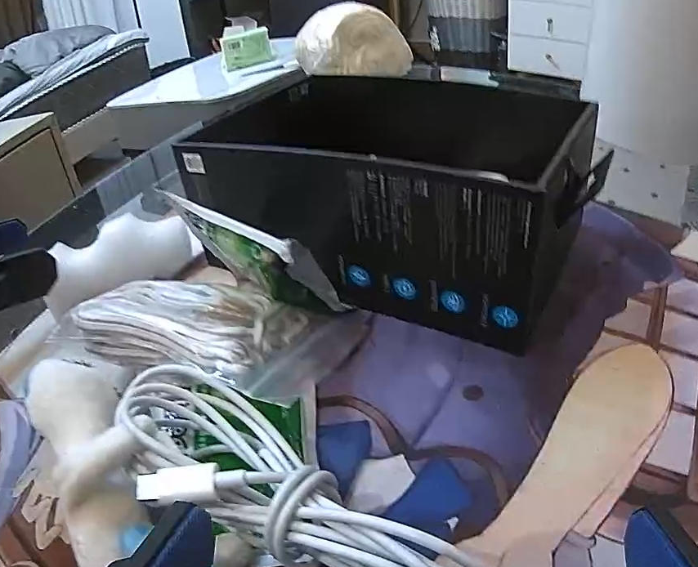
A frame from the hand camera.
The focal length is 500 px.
Operator: How far back from the lens is the printed mat at [683, 392]?
Robot: Roughly 16.1cm.
Operator: What's the distance from my viewpoint to the bed at [54, 65]?
Robot: The depth is 153.6cm.
Operator: Quick sanity check: the point at [346, 176] more than 40cm out from the camera? Answer yes or no.
Robot: No.
Operator: Checking: how far is the point at [454, 553] from my camera right now?
Robot: I'd estimate 9.8cm.
